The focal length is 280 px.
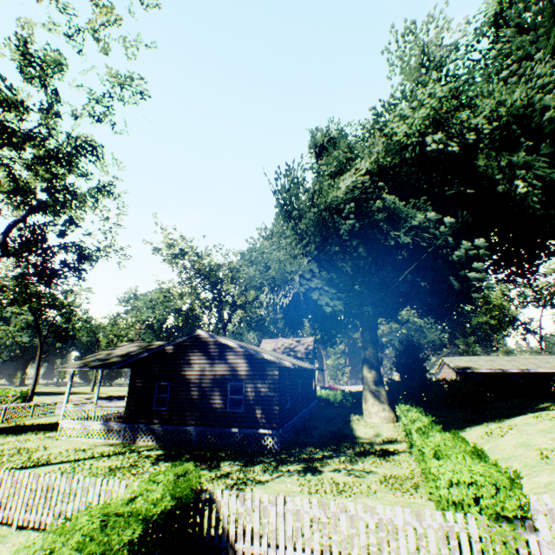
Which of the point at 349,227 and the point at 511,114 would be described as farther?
the point at 511,114

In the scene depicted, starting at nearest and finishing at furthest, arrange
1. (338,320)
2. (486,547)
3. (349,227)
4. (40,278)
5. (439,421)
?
(486,547), (349,227), (40,278), (439,421), (338,320)

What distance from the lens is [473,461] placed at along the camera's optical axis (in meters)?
6.34

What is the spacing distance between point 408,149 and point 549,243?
50.6ft

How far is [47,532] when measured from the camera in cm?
418

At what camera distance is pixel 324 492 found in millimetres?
9867

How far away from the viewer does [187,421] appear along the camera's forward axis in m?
16.8

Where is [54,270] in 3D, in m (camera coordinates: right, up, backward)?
(-13.33, 0.39, -16.56)

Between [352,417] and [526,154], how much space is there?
22.2m

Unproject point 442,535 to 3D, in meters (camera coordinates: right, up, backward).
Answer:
(3.29, -5.14, -5.53)

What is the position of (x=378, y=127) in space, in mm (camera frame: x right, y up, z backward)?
(6843, 10133, -18797)

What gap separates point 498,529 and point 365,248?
18255 millimetres

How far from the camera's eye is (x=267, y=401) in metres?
16.0

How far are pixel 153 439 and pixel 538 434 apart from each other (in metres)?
19.8

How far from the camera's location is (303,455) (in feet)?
47.5

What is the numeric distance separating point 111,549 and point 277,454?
11905 millimetres

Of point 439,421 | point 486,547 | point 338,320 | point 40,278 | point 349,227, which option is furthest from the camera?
point 338,320

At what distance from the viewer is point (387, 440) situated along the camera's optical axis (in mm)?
17703

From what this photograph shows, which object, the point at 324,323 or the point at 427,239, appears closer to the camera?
the point at 427,239

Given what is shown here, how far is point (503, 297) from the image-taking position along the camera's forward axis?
55.3m

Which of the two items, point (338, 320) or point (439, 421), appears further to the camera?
point (338, 320)

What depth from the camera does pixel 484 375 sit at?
42531 mm

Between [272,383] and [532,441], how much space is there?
1190 centimetres
